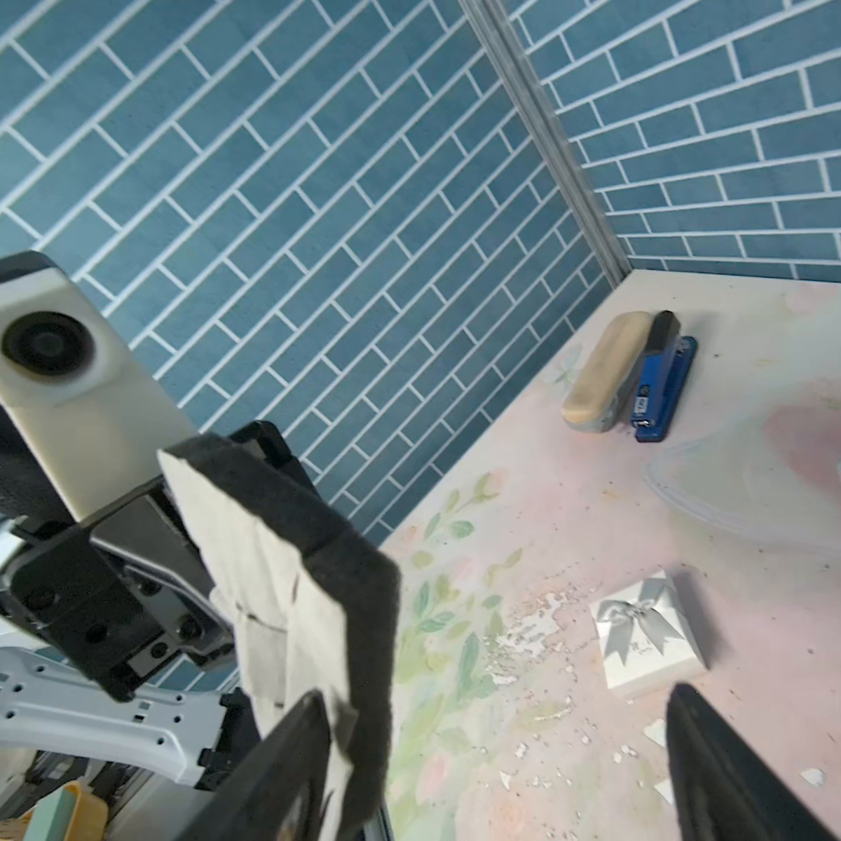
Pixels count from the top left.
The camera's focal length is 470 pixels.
Q: sideways move needed to align with the bow seen at (617,611)? A rough figure will do.
A: right: 108 mm
Q: From the fingertips, how far forward (along the gripper axis) is the bow seen at (617,611)? A rough figure will do.
A: 234 mm
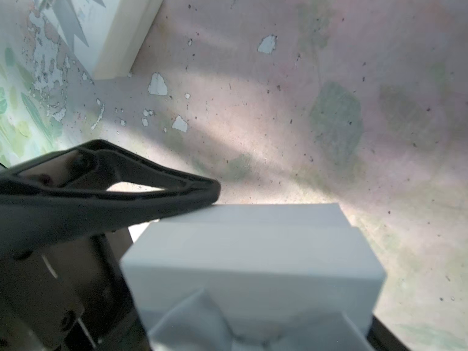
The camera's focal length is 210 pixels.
Q: sideways move needed to align with the box seen at (115,25)? A rough figure will do.
A: left: 86 mm
Q: From the fingertips, how far forward (along the gripper axis) is the box seen at (115,25)? A rough figure will do.
A: 100 mm
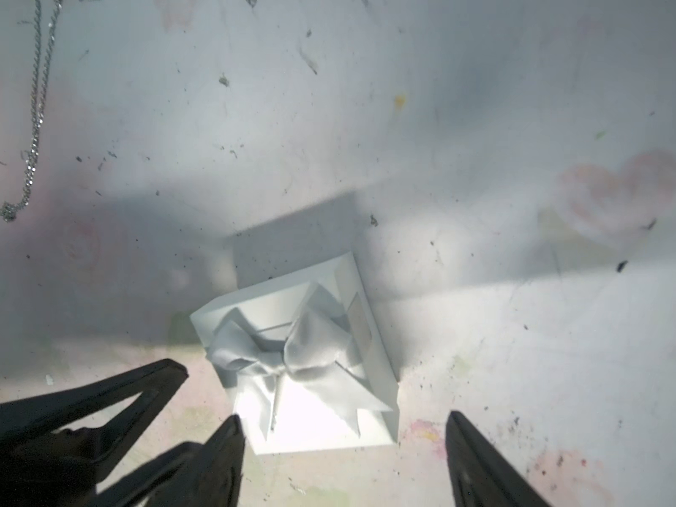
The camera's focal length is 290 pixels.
Q: sideways move needed to align with the box seen at (315,421)? A rough figure will do.
A: left: 10 mm
Q: From the fingertips, how far forward (along the gripper axis) is the grey ribbon bow? A rough figure will do.
A: 15 mm
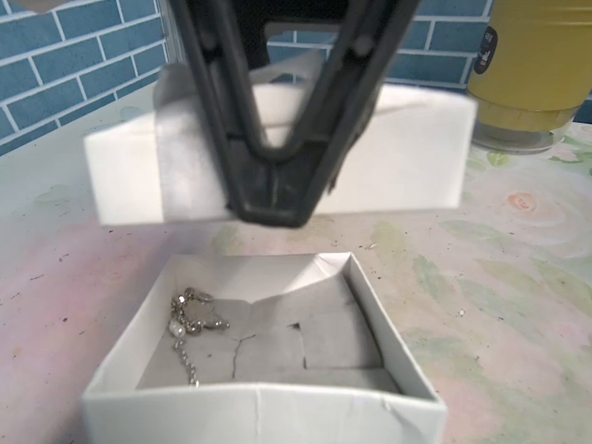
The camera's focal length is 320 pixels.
Q: sideways move needed to align with the box seen at (174,443)? A rough figure will do.
A: left: 16 mm
